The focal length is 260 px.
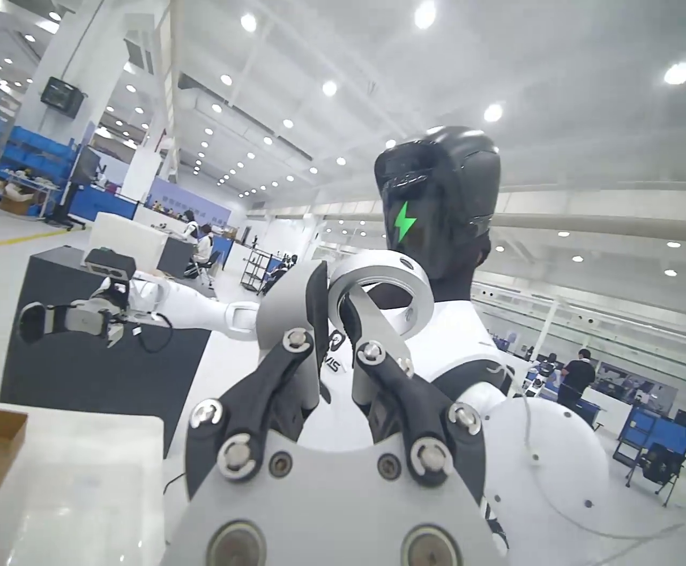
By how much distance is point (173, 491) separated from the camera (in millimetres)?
1239

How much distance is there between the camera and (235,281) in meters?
6.226

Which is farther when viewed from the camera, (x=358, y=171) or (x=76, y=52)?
(x=358, y=171)

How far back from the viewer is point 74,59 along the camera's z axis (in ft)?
12.516

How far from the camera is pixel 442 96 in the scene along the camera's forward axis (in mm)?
4371

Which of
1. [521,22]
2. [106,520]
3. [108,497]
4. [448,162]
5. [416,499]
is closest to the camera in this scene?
[416,499]

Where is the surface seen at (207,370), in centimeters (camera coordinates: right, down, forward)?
(-122.3, 80.4, 243.5)

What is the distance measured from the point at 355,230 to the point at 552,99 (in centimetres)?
516.2

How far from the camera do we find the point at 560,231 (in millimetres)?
5827

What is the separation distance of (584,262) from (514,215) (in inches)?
108.54

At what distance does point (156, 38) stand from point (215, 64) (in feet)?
4.130

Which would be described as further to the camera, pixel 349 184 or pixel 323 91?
pixel 349 184

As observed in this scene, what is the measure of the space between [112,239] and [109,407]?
0.781 meters

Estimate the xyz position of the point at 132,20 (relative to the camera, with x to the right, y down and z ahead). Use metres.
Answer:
(-3.602, -4.736, 3.987)

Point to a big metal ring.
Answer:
[386, 270]

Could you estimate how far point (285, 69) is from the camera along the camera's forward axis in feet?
15.936

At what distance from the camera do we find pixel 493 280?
8.143 meters

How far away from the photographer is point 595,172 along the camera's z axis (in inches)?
177.18
